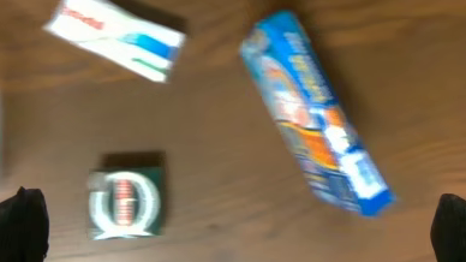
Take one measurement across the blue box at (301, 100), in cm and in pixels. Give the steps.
True size ≈ 16.9 cm
Edges: (259, 21), (365, 216)
Apparent size = √((365 - 259)² + (216 - 21)²) = 222 px
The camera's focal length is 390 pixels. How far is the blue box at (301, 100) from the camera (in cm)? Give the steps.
Distance from the camera = focal length × true size / apparent size = 390 × 16.9 / 222 = 29.7 cm
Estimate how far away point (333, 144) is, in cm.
29.5
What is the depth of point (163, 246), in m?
0.374
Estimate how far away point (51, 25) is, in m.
0.388
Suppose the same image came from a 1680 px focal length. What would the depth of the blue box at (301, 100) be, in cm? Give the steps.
Distance from the camera = focal length × true size / apparent size = 1680 × 16.9 / 222 = 127.9 cm
